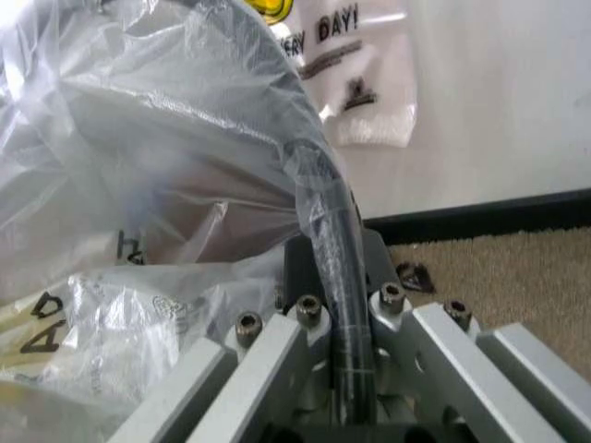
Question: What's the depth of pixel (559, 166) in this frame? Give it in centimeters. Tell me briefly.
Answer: The z-distance from the camera to pixel (559, 166) is 38.4 centimetres.

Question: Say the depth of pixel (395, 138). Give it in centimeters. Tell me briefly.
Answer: The depth at pixel (395, 138) is 35.0 centimetres.

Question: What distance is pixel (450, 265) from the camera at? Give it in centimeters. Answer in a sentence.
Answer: As far as I can tell, pixel (450, 265) is 46.7 centimetres from the camera.

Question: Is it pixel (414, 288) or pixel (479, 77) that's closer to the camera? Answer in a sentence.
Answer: Comparing how far pixel (414, 288) and pixel (479, 77) are from the camera, the nearer is pixel (479, 77).

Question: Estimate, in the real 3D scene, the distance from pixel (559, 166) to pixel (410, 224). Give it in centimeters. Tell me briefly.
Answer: The Euclidean distance from pixel (559, 166) to pixel (410, 224) measures 19.5 centimetres.

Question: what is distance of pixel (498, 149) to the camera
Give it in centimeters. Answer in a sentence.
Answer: As far as I can tell, pixel (498, 149) is 39.3 centimetres from the camera.

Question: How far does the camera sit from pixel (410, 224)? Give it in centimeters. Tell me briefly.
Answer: The distance from the camera to pixel (410, 224) is 49.7 centimetres.

